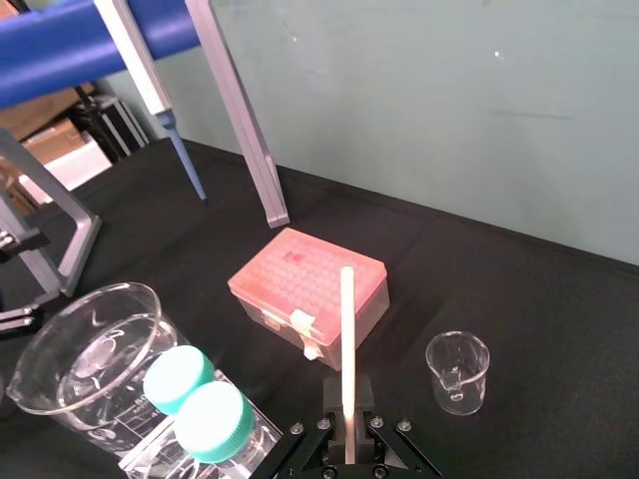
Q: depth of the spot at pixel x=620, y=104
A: 49.8 cm
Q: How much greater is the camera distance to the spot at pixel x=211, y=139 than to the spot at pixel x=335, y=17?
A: 63.2 cm
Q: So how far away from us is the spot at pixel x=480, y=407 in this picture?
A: 27.5 cm
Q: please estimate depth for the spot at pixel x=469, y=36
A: 56.4 cm
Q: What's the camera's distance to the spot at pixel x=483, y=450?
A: 25.5 cm
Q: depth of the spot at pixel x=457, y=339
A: 26.8 cm
